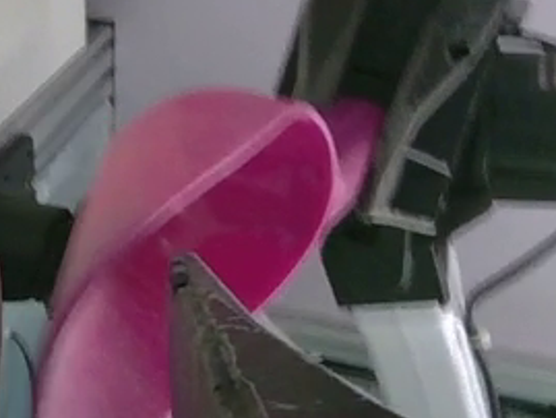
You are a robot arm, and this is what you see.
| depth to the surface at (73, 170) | 76.7 cm |
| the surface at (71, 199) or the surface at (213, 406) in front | the surface at (213, 406) |
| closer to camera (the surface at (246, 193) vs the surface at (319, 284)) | the surface at (246, 193) |
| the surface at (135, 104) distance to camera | 85.4 cm |
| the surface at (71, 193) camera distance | 76.8 cm |
